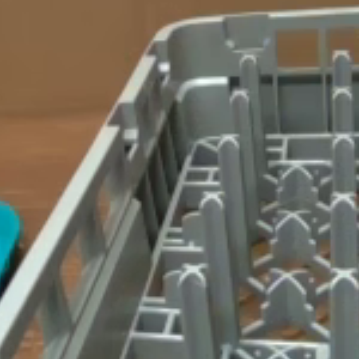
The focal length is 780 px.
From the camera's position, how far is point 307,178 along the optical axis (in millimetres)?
440

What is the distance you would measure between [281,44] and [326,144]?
0.246 ft

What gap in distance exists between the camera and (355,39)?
510 mm

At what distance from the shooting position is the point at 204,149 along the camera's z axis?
0.502m

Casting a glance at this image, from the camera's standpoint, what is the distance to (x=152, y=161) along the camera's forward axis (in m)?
0.428

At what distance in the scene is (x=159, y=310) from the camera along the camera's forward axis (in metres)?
0.377

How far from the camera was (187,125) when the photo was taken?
0.501m

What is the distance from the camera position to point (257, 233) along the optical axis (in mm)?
451

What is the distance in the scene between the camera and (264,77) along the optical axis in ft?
1.643

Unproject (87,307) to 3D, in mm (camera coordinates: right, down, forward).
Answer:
(-36, 49, 300)

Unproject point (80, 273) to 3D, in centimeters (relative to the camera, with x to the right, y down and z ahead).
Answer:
(-4.0, 3.7, 30.7)

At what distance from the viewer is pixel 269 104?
1.657 ft

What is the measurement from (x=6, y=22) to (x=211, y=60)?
0.683 ft

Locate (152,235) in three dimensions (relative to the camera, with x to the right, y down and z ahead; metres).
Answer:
(-0.015, 0.029, 0.413)
